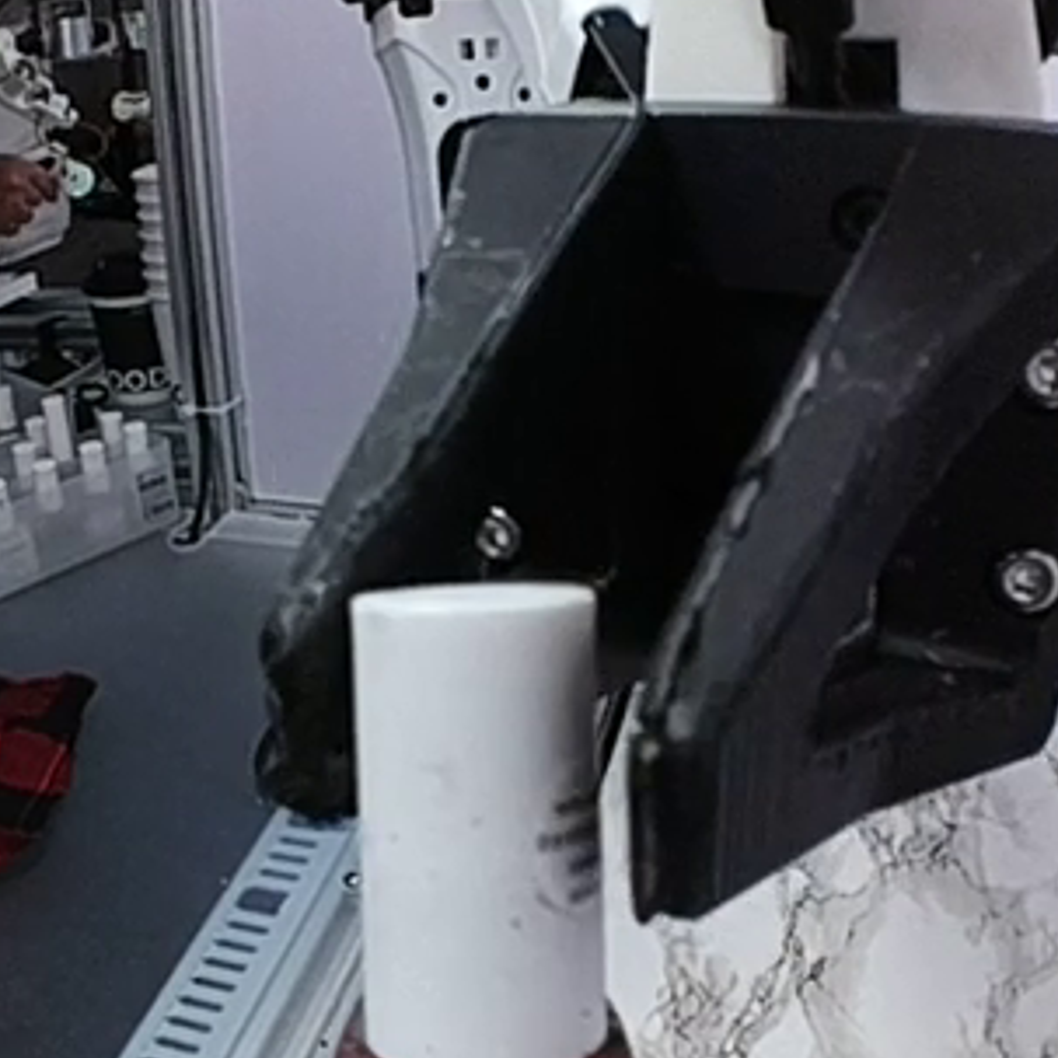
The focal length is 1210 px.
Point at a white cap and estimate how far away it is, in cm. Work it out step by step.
Location: (476, 679)
Edge pixels: (362, 838), (596, 831)
Span in pixels = √((596 - 362)² + (838 - 831)²) = 234 px
Actual span ≈ 1.4 cm
Distance = focal length · actual span / span in pixels = 1210 · 1.4 / 234 = 7.2 cm
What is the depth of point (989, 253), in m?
0.094
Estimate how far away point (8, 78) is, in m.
1.167
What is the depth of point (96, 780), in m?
0.550
